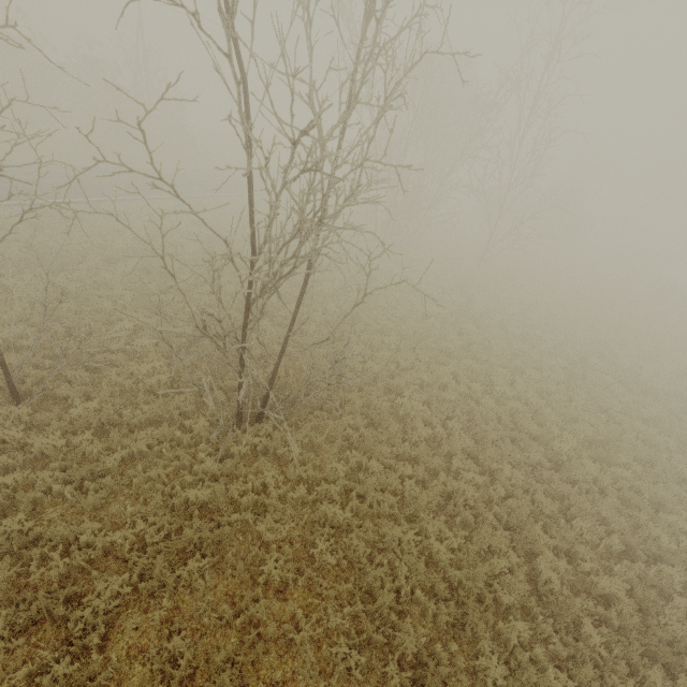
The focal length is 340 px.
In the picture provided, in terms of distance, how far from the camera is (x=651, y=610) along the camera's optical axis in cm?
725

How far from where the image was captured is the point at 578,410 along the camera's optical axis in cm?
1264

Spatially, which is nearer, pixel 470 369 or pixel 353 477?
pixel 353 477

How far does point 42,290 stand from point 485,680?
584 inches

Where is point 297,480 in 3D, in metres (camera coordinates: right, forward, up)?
(-1.08, 8.10, -3.23)

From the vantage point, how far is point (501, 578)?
6.95m

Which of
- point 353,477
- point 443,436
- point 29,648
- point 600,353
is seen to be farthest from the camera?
point 600,353

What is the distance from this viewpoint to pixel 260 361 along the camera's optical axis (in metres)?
11.2

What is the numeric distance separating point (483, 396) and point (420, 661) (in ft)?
26.6

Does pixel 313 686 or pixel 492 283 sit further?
pixel 492 283

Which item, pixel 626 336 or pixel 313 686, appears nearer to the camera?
pixel 313 686

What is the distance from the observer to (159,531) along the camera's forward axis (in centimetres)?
654

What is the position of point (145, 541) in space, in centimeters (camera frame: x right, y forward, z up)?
(-367, 636, -367)

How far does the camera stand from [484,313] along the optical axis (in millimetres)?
18453

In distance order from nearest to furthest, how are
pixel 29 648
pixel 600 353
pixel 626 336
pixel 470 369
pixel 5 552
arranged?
pixel 29 648, pixel 5 552, pixel 470 369, pixel 600 353, pixel 626 336

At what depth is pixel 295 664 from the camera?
512cm

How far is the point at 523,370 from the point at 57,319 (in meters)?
16.2

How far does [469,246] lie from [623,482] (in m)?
23.2

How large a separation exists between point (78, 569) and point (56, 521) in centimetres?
110

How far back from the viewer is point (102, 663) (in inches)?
196

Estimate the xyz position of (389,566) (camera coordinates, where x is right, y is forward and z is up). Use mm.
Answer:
(927, 6980, -4526)

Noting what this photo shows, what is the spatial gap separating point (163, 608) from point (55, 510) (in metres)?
2.85
